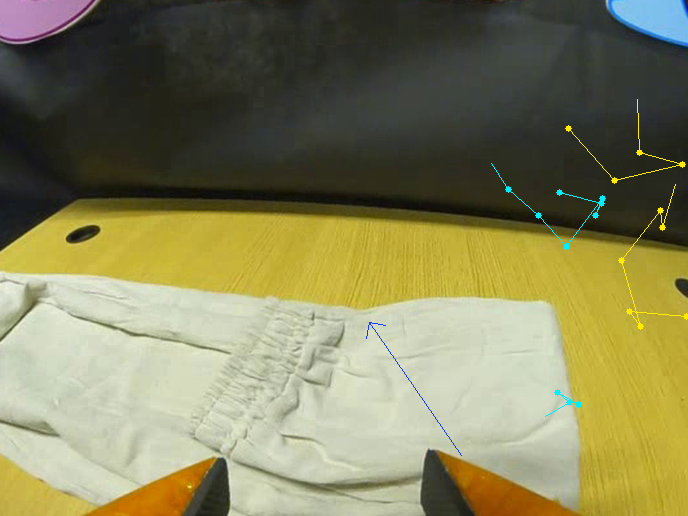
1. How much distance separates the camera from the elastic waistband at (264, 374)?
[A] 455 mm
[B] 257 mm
B
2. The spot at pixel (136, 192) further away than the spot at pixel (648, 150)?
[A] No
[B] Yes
B
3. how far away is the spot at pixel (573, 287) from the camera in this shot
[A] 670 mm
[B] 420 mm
B
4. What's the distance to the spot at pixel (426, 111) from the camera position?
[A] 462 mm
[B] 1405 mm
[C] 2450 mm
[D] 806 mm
A
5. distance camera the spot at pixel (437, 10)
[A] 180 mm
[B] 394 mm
B
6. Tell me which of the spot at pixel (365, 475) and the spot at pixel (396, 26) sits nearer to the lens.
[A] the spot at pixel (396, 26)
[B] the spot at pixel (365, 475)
B
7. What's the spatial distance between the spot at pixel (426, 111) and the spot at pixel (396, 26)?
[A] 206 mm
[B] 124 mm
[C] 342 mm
B
